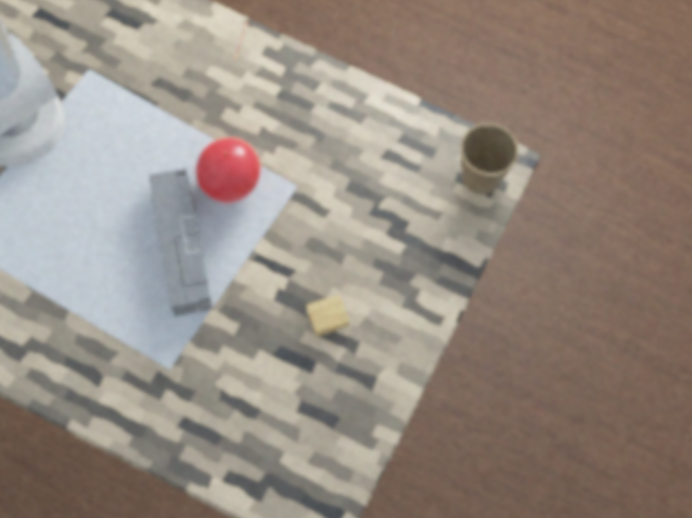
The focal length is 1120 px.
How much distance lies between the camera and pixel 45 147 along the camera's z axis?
146.2 cm

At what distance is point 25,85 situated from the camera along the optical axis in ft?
4.52

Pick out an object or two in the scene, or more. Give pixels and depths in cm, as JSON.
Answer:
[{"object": "block", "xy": [328, 314], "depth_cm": 138.7}, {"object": "box", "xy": [181, 243], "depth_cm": 139.8}, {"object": "cup", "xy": [486, 156], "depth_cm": 148.3}]

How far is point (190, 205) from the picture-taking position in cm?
141.7

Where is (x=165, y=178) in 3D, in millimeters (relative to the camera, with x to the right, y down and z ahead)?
(-226, -102, 1431)

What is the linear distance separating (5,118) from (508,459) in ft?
3.62

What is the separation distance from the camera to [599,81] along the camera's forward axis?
2346 mm

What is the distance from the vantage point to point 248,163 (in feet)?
4.61

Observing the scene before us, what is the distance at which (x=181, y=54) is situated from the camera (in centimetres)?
154.5

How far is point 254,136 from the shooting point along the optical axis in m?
1.50

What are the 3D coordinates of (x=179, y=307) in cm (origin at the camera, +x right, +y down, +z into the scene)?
(-20.1, 5.9, 137.3)

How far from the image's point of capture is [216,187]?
1.40 metres
